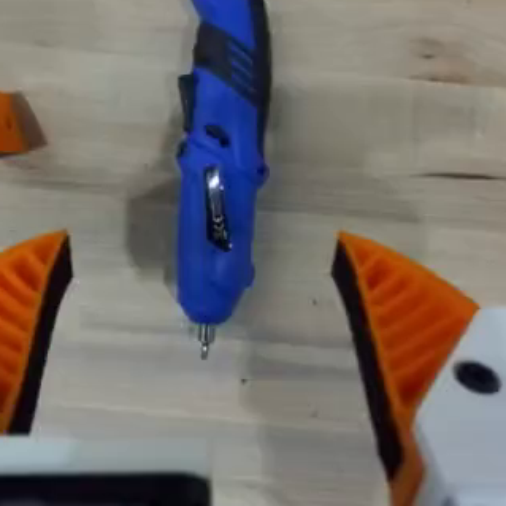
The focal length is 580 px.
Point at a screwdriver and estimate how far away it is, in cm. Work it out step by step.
Pixel: (219, 165)
Edge pixels: (178, 167), (266, 169)
Apparent size = sqrt((266 - 178)**2 + (169 - 167)**2) = 88 px
True size ~ 5.4 cm
Distance = focal length * true size / apparent size = 580 * 5.4 / 88 = 35.6 cm
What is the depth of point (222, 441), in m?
0.403
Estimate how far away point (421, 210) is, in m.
0.384
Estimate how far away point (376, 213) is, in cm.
38.4
